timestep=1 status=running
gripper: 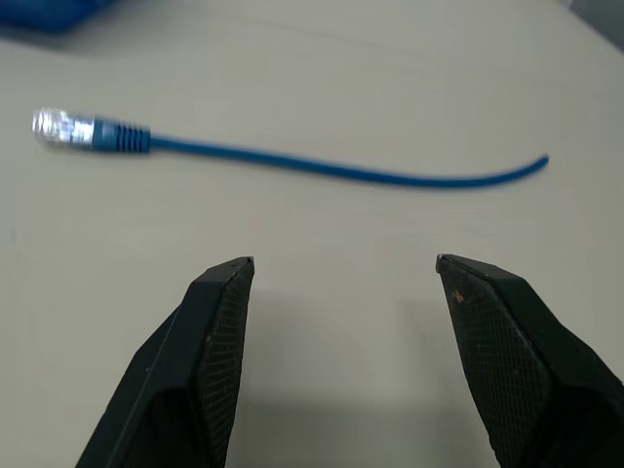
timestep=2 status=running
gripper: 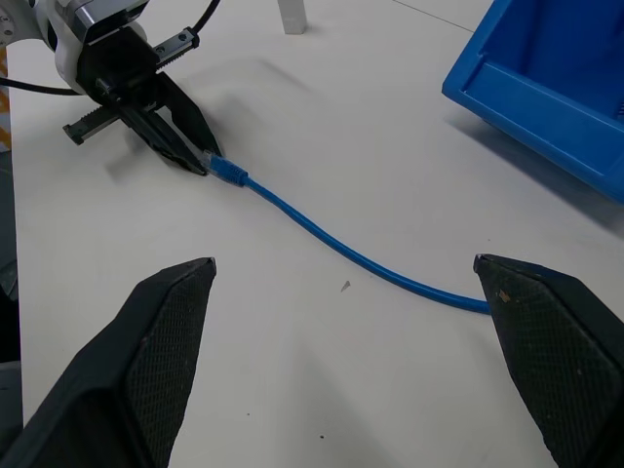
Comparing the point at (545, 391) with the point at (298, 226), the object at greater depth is the point at (298, 226).
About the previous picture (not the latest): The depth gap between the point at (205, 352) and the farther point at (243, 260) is 0.030 metres.
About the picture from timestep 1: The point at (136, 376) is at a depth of 0.060 metres.
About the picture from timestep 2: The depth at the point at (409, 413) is 0.152 metres.
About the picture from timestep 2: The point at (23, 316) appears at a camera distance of 0.223 metres.
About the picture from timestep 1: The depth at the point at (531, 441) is 0.062 metres.
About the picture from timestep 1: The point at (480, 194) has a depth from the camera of 0.181 metres.
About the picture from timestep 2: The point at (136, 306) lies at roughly 0.070 metres from the camera.
